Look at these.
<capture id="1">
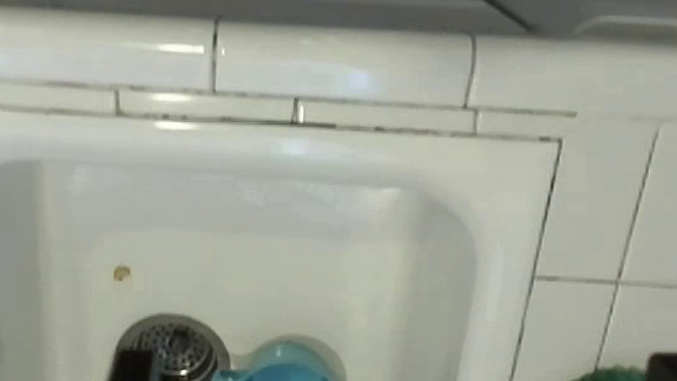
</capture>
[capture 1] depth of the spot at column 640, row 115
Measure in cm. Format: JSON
{"result_cm": 58.7}
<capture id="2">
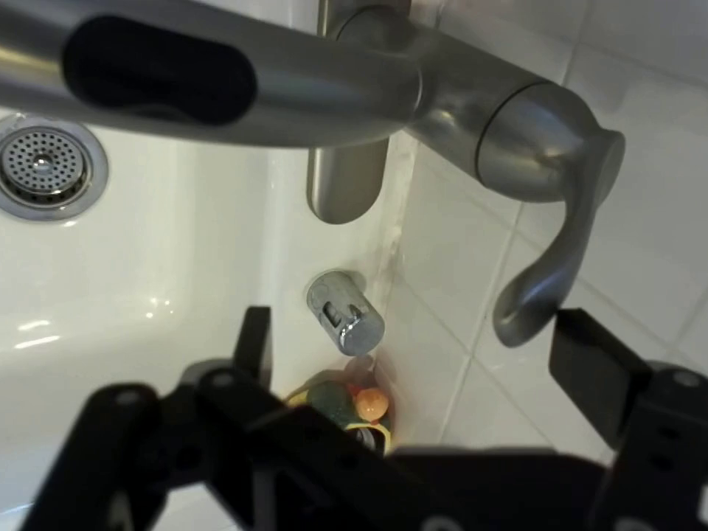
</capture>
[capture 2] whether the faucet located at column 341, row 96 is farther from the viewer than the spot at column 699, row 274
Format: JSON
{"result": false}
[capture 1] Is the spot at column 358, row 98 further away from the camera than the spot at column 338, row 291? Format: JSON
{"result": false}
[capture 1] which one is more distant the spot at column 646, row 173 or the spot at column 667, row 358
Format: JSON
{"result": "spot at column 646, row 173"}
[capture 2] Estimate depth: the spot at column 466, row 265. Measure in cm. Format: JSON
{"result_cm": 40.1}
